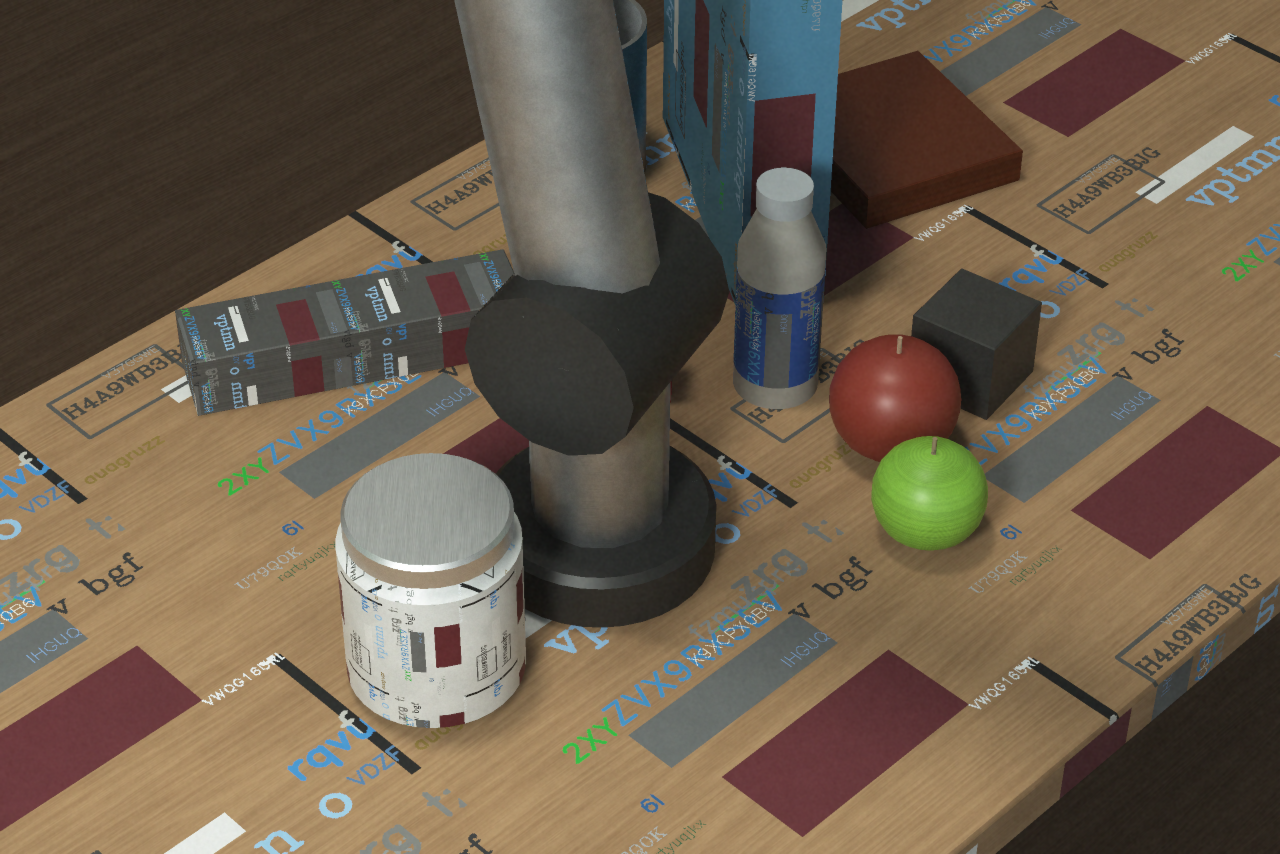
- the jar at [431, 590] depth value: 129 cm.
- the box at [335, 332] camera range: 152 cm.
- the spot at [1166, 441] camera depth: 152 cm.
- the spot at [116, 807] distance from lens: 132 cm.
